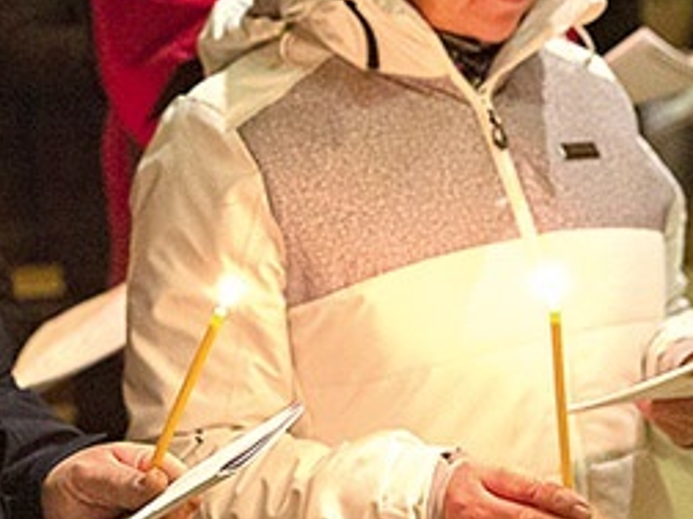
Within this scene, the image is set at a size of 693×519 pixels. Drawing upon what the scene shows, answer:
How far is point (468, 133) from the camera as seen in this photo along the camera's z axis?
1.65m

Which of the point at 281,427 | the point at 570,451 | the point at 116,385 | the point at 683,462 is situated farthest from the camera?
the point at 683,462

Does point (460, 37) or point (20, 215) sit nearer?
point (460, 37)

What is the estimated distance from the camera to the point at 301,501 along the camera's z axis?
4.92ft

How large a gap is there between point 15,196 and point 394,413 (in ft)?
7.32

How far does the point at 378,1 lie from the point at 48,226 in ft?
6.11

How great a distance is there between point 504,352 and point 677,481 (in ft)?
9.34

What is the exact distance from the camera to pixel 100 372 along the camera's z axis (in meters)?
2.35

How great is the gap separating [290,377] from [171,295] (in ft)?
0.44

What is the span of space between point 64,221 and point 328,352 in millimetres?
1623

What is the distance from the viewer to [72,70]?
295 centimetres

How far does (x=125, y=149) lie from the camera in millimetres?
2167

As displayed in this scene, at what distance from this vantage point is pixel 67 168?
10.3 ft

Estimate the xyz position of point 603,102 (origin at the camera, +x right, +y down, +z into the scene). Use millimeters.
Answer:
(260, -159, 1777)

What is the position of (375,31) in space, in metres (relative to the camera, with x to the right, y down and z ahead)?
(0.03, -0.21, 1.60)

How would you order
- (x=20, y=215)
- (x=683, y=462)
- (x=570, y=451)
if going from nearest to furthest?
1. (x=570, y=451)
2. (x=20, y=215)
3. (x=683, y=462)

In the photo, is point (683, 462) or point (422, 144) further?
point (683, 462)

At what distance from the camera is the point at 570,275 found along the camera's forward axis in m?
1.66

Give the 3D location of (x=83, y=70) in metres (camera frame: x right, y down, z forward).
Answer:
(-0.45, -0.32, 2.92)

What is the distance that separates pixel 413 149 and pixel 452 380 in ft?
0.72

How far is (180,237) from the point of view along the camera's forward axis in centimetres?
158

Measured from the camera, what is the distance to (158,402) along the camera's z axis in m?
1.57
